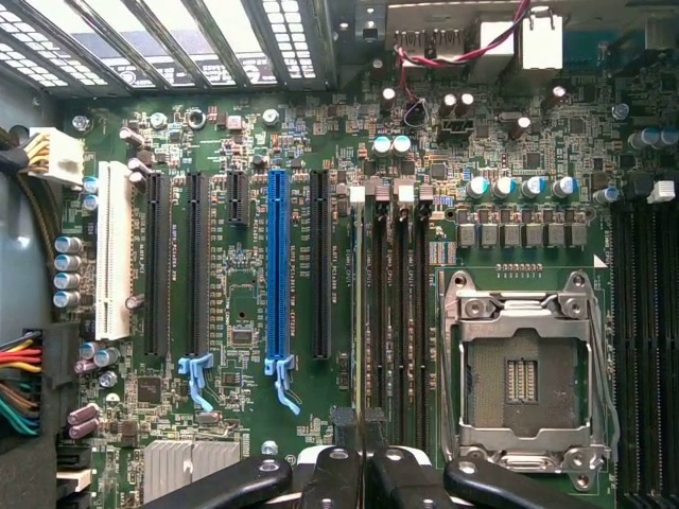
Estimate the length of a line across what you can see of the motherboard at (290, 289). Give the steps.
Actual size ≈ 28.2 cm
Edge pixels: (60, 290), (630, 288)
Size in pixels = √((630 − 60)² + (290 − 288)²) = 570 px
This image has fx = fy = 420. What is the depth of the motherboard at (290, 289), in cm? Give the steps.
Depth = focal length × actual size ÷ size in pixels = 420 × 28.2 ÷ 570 = 20.8 cm
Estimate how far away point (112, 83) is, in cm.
20.3
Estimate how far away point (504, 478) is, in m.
0.09
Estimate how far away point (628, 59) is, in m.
0.20
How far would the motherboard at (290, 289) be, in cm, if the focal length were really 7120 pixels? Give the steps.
Depth = focal length × actual size ÷ size in pixels = 7120 × 28.2 ÷ 570 = 352.3 cm
